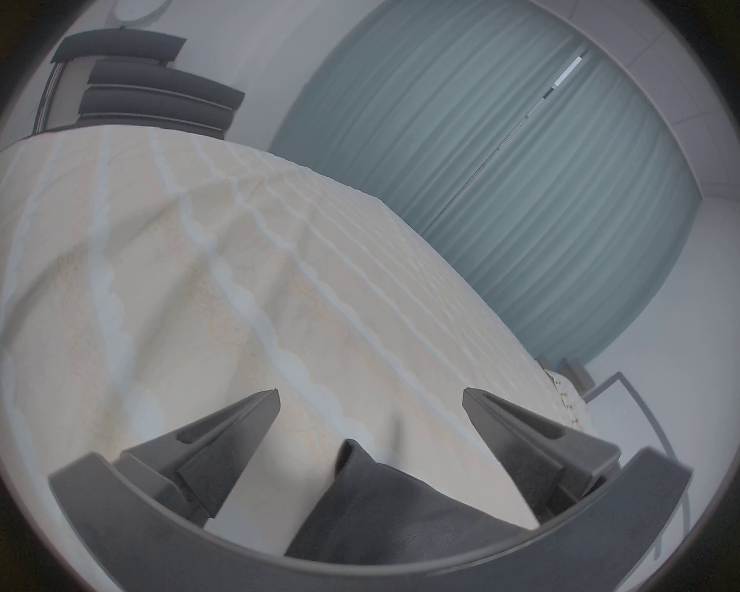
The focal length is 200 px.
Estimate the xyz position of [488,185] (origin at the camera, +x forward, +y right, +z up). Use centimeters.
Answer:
(107.7, 77.8, 72.1)

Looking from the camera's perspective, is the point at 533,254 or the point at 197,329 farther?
the point at 533,254

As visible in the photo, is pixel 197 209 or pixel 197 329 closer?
pixel 197 329

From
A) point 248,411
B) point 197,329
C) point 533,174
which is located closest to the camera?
point 248,411

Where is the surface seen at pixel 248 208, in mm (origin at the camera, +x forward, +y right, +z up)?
(190, -134, 97)

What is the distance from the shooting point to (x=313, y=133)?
146.0 centimetres

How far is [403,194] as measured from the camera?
130.7cm

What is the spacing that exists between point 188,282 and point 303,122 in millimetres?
2183

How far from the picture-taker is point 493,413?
0.220 ft

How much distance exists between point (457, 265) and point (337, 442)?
1379mm

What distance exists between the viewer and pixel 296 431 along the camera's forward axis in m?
0.086

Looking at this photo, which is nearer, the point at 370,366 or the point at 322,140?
the point at 370,366

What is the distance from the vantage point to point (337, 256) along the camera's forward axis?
0.807ft

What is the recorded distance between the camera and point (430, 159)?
3.838 feet

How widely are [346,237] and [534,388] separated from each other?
69.5 cm

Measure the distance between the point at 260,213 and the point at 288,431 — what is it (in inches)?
8.54

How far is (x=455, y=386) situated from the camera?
0.210 m

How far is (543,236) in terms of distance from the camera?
1.026 m

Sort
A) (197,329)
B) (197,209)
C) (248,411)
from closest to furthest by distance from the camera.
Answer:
1. (248,411)
2. (197,329)
3. (197,209)

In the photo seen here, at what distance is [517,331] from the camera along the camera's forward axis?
125.4cm

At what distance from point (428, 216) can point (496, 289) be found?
2.259 ft

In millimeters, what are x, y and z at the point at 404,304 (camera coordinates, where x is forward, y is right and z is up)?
(273, 49, -11)

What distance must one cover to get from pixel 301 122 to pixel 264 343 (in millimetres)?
2234
